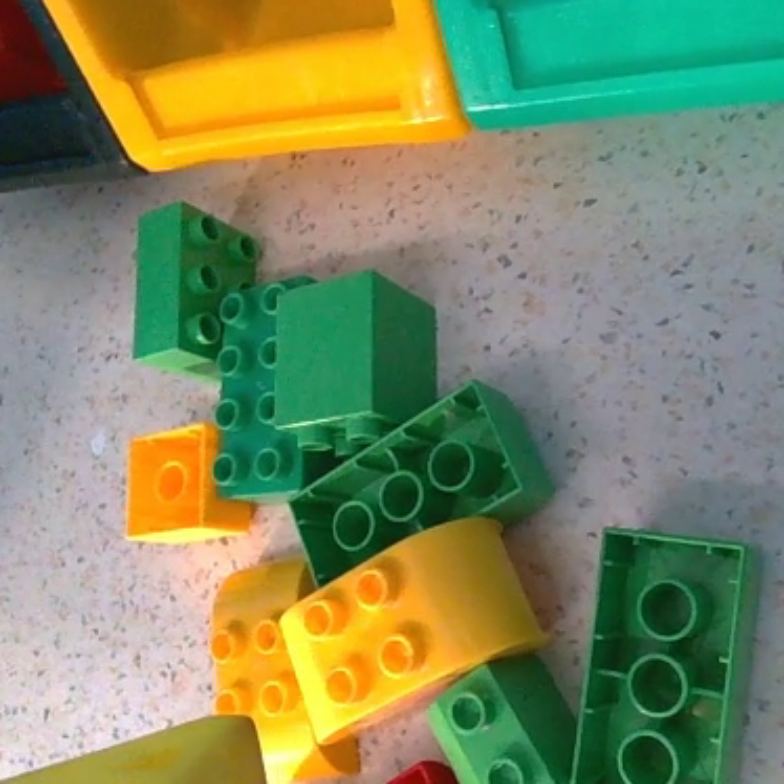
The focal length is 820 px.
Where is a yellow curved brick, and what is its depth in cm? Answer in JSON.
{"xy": [437, 606], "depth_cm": 18.0}
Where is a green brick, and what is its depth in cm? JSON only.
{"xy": [502, 722], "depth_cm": 17.9}
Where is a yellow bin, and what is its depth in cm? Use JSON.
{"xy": [334, 61], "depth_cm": 21.1}
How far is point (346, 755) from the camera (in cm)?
22.1
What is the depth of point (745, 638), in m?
0.17
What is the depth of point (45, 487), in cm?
30.2
